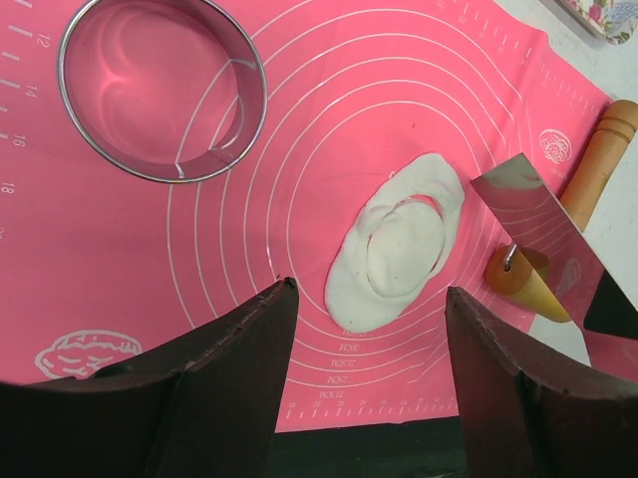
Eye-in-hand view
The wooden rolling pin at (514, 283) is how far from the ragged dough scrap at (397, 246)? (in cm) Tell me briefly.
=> About 9.9 centimetres, straight-line.
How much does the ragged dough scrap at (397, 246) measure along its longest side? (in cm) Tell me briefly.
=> Around 12.5 centimetres long.
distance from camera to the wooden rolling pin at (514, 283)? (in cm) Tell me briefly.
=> Approximately 31.6 centimetres.
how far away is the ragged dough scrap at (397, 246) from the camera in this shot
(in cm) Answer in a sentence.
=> It's 27.9 centimetres away.
